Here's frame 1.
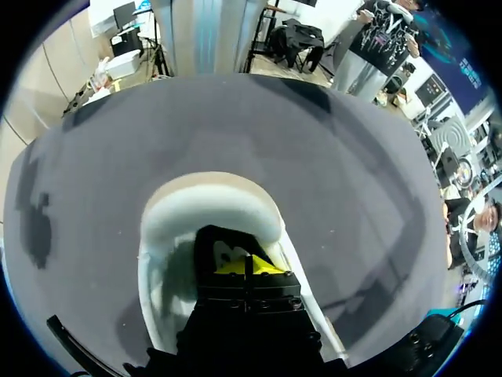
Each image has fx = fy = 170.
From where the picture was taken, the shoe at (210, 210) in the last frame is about 7.2 centimeters away.
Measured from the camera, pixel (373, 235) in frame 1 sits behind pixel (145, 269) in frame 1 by 10.5 centimeters.
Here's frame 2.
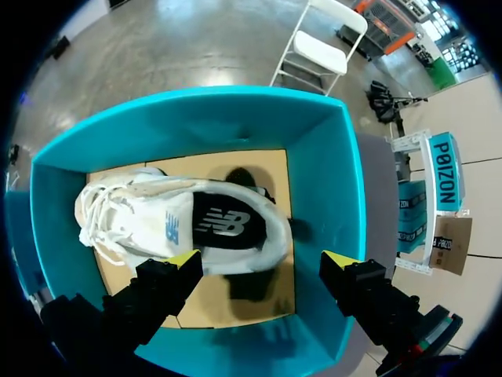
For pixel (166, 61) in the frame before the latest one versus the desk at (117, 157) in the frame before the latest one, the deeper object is pixel (166, 61) in the frame before the latest one.
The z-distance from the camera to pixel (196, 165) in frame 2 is 21.1 centimeters.
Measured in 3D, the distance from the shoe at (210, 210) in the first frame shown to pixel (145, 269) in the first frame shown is 6.2 centimeters.
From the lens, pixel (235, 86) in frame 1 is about 22.8 centimeters away.
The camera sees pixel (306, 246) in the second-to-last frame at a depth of 16.5 centimeters.
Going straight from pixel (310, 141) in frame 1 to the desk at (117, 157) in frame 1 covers 25.9 centimeters.
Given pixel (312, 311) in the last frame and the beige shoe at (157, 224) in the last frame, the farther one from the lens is pixel (312, 311) in the last frame.
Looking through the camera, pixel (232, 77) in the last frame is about 102.3 centimeters away.
